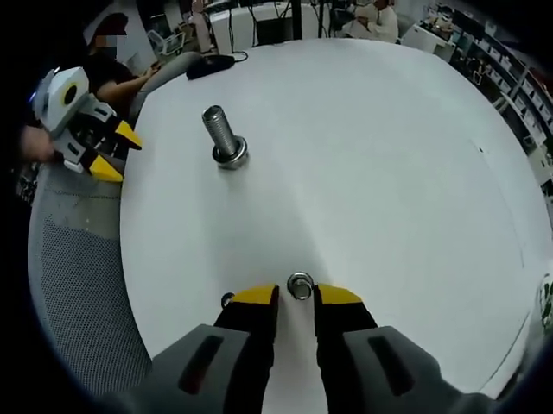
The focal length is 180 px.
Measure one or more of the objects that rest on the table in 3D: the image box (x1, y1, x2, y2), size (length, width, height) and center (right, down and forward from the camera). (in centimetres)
1. silver metal bolt: [202, 105, 248, 170]; [3.4, 2.7, 6.8]; [-4.7, -5.7, 15.7] cm

